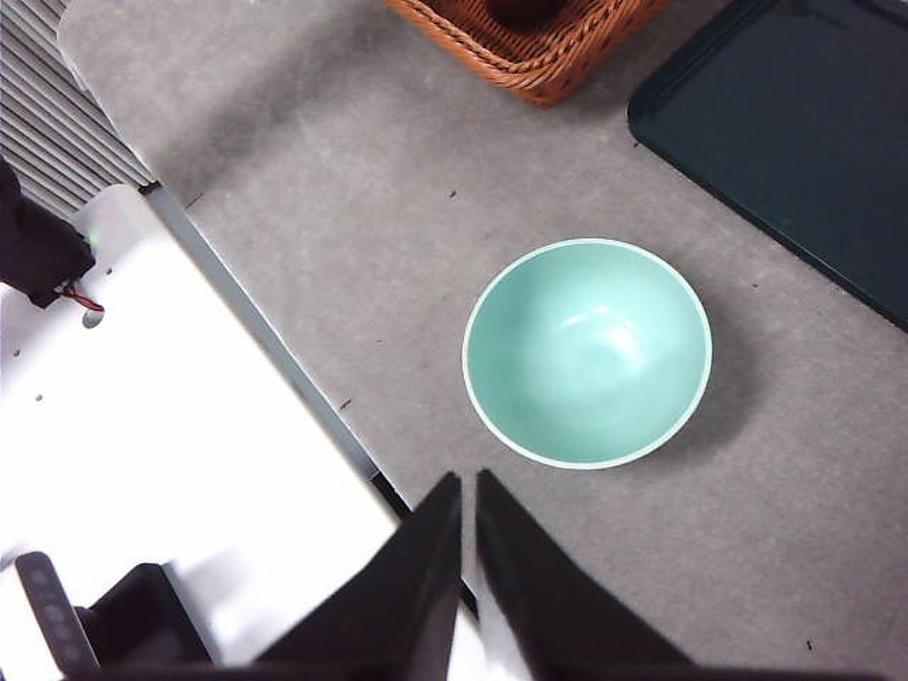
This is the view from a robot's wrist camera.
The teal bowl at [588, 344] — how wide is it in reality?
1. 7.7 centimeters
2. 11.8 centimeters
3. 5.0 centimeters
2.
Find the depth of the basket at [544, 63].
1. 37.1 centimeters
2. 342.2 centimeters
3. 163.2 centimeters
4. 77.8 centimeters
1.
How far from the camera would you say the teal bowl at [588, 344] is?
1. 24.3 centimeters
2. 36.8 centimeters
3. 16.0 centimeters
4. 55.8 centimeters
2.
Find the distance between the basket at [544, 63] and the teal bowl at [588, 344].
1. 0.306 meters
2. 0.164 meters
2.
